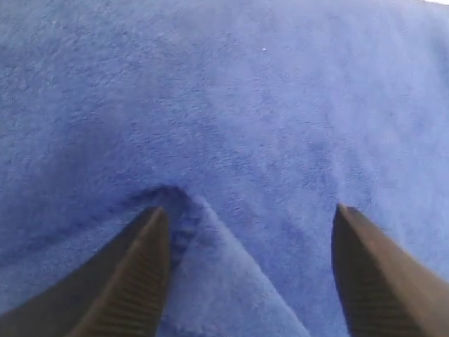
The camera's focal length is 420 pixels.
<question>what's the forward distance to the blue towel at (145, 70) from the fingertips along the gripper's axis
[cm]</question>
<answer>5.6 centimeters</answer>
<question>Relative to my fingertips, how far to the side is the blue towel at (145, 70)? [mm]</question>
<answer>left by 40 millimeters</answer>
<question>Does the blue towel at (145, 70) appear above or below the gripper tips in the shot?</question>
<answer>above</answer>
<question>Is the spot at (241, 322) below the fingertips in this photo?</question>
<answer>yes</answer>
